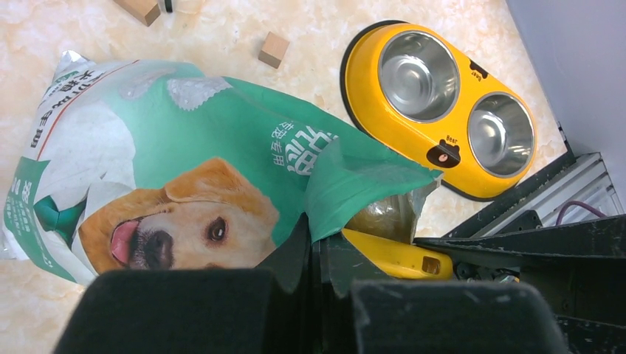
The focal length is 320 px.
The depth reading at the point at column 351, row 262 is 8.7 centimetres.
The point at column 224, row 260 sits 17.1 centimetres from the camera.
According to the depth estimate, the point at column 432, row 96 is 50.9 centimetres from the camera.
